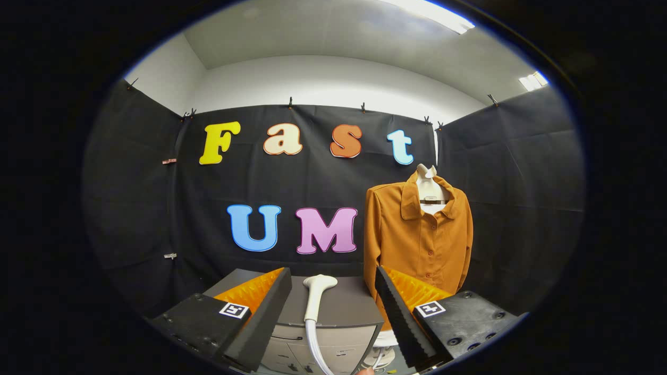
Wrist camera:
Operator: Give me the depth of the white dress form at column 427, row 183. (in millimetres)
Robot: Its depth is about 526 mm.
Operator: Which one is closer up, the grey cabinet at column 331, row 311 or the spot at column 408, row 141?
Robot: Pretty sure it's the grey cabinet at column 331, row 311.
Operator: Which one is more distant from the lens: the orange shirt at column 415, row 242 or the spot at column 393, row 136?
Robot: The spot at column 393, row 136, it's more distant.
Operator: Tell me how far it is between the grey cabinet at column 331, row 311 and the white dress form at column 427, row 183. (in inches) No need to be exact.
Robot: I get 22 in.
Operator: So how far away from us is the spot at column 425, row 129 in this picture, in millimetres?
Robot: That's 1286 mm.
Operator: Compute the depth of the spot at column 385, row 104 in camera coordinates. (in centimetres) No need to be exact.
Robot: Close to 125 cm.
